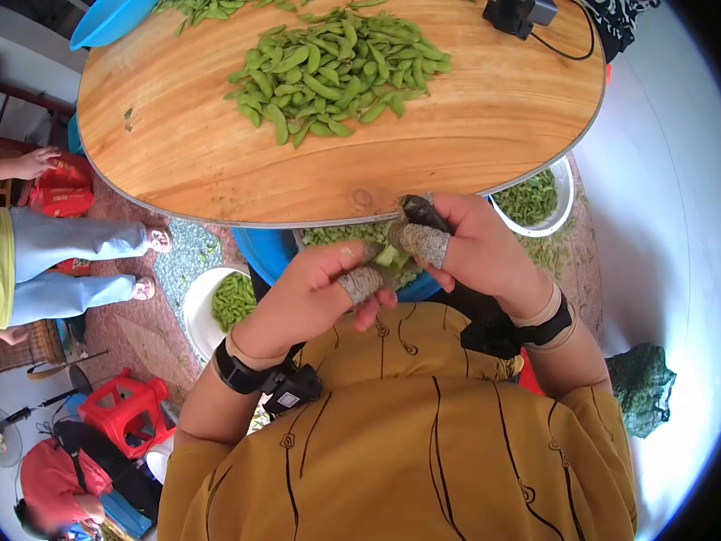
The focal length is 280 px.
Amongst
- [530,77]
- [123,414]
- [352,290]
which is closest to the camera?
[352,290]

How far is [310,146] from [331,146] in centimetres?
2.2

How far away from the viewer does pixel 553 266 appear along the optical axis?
3.321 feet

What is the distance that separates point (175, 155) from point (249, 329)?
23.5cm

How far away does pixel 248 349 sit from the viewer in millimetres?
212

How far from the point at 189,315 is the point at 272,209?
1.995ft

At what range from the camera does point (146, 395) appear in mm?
1072

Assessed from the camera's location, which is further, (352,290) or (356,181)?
(356,181)

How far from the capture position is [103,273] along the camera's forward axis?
3.433ft

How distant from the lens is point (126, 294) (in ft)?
3.100

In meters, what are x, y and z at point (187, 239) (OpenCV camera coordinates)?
(-0.746, -0.132, 1.029)

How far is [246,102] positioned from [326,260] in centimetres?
20.5

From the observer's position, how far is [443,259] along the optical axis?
7.60 inches

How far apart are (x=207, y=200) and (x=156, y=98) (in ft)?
0.663

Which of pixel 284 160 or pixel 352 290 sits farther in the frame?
pixel 284 160

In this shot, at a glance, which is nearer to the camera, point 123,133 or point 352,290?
point 352,290

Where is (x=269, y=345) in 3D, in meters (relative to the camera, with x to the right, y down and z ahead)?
(-0.073, 0.061, 0.211)

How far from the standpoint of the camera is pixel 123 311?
1.072 meters

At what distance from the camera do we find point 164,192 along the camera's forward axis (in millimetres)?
268

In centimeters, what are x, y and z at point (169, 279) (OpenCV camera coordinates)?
(-86.8, 4.6, 105.4)

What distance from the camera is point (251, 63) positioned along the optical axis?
0.230m

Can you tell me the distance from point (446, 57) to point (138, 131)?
0.412 metres

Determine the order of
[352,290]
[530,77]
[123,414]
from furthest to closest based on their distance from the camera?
[123,414]
[530,77]
[352,290]
